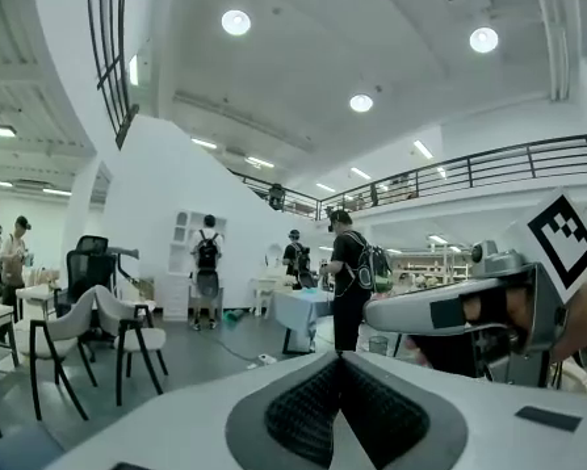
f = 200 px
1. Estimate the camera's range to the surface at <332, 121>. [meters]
Around 6.724 m.
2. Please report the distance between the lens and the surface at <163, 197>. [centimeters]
386.4 cm, roughly.
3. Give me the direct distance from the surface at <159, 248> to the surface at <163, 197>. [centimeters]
Approximately 101.7 cm.
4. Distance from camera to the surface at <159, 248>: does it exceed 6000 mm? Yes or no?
No
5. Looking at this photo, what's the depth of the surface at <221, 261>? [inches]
Maybe 173.4 in.
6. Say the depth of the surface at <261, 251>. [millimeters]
5083 mm from the camera.
